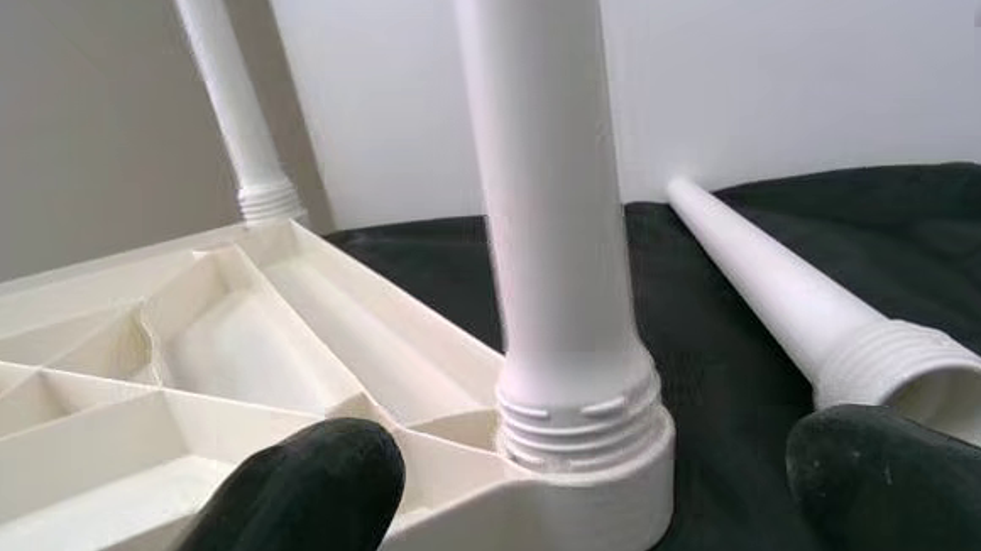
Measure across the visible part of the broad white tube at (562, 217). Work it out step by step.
Actual size: about 3.7 cm
Edge pixels: (490, 225), (621, 211)
Apparent size = sqrt((621 - 490)^2 + (225 - 211)^2) = 132 px
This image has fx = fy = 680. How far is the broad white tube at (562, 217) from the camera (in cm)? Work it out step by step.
Distance from the camera = focal length * actual size / apparent size = 680 * 3.7 / 132 = 19.1 cm
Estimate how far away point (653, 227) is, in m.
0.483
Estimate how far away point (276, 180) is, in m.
0.554
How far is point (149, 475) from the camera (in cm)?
27.0
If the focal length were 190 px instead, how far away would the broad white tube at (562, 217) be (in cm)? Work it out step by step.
Distance from the camera = focal length * actual size / apparent size = 190 * 3.7 / 132 = 5.3 cm
